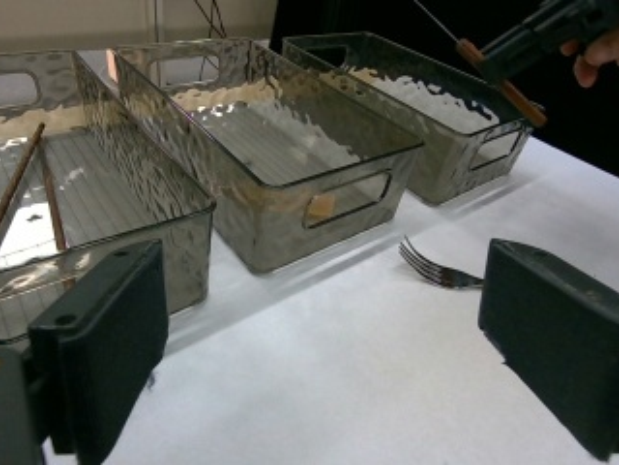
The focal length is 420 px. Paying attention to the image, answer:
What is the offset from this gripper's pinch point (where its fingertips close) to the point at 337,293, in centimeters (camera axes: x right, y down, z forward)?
(1.5, 3.5, 18.3)

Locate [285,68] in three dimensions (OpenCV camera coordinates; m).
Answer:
(-0.026, -0.170, 0.436)

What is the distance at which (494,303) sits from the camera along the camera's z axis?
94 mm

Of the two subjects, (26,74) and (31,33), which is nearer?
(26,74)

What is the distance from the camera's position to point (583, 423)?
72 mm

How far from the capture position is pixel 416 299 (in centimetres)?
30.5

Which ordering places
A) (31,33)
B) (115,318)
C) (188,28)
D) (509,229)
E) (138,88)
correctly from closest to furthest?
1. (115,318)
2. (138,88)
3. (509,229)
4. (31,33)
5. (188,28)

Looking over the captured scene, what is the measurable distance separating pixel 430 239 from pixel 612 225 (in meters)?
0.214

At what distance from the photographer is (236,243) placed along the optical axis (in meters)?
0.299

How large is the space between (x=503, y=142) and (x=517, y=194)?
6.5 centimetres

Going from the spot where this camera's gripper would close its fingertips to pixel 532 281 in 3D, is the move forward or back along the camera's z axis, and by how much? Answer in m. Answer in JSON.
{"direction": "back", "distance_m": 0.031}

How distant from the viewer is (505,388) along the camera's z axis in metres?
0.259

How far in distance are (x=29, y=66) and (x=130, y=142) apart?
13.3cm

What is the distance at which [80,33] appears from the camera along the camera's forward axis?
1179 millimetres

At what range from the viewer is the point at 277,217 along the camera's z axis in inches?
10.51

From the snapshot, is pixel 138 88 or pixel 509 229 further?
pixel 509 229

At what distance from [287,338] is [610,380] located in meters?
0.207

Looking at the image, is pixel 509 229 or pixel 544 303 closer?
pixel 544 303

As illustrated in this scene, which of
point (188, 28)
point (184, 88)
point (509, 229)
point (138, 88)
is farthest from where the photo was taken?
point (188, 28)

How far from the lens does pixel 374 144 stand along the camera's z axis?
371mm

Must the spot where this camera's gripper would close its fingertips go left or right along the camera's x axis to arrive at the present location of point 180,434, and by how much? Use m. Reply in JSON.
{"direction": "left", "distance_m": 0.068}

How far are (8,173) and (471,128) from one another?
0.477 meters

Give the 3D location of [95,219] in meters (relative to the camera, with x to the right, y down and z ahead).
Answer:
(-0.160, -0.009, 0.307)

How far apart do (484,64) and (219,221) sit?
0.239m

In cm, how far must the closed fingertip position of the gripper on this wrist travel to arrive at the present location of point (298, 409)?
14.2

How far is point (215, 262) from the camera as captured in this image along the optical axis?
29.9 centimetres

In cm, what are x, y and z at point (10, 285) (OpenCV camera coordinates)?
(-12.8, 2.3, 17.3)
